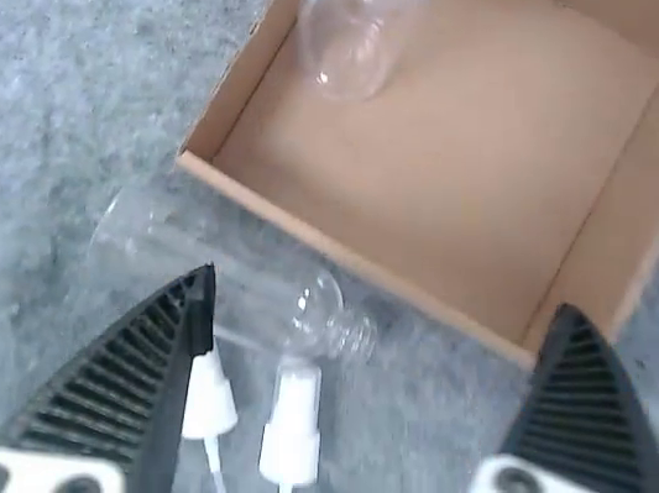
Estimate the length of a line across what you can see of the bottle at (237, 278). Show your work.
Physical size: about 13.4 cm
Edges: (104, 216), (374, 342)
Size in pixels = sqrt((374 - 104)^2 + (342 - 216)^2) = 298 px
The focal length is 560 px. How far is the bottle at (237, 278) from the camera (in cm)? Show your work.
Distance = focal length * physical size / size in pixels = 560 * 13.4 / 298 = 25.2 cm
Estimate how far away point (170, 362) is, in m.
0.10
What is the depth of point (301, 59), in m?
0.26
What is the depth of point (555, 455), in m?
0.08
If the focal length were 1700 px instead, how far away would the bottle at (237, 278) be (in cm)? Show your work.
Distance = focal length * physical size / size in pixels = 1700 * 13.4 / 298 = 76.4 cm
